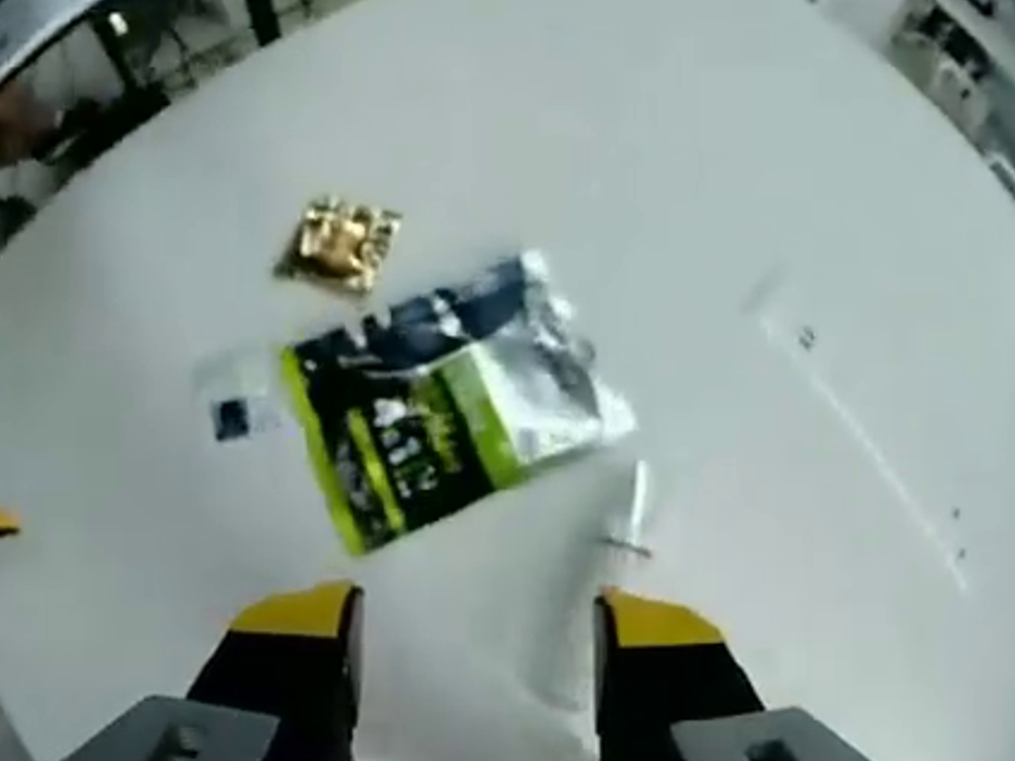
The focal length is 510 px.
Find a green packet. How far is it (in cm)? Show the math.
Location: (430, 409)
Edges: (311, 456), (581, 337)
Apparent size = √((581 − 311)² + (456 − 337)²) = 295 px
True size ≈ 15.5 cm
Depth = focal length × true size ÷ apparent size = 510 × 15.5 ÷ 295 = 26.8 cm
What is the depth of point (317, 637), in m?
0.08
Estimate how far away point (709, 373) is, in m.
0.27
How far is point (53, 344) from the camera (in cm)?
27.0
